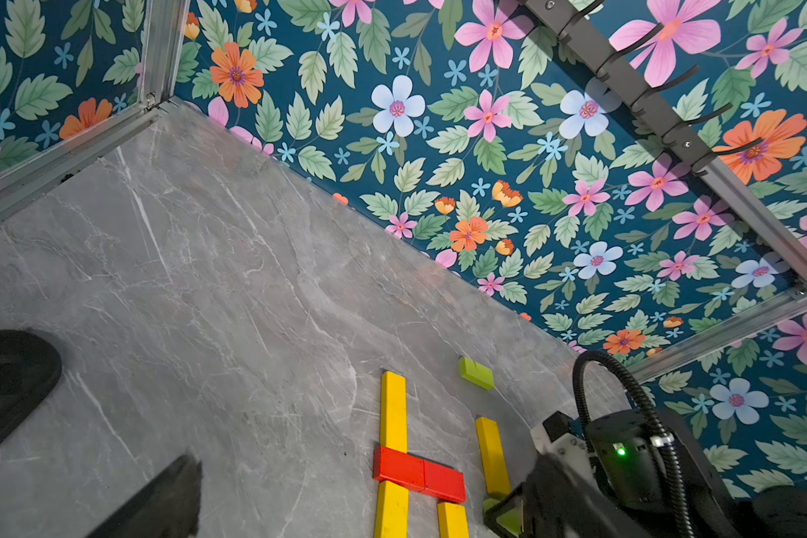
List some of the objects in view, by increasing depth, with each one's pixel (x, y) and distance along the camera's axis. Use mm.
red block: [402, 469]; 371 mm
green block: [511, 520]; 376 mm
red block: [442, 482]; 389 mm
yellow block: [393, 433]; 391 mm
green block: [479, 374]; 533 mm

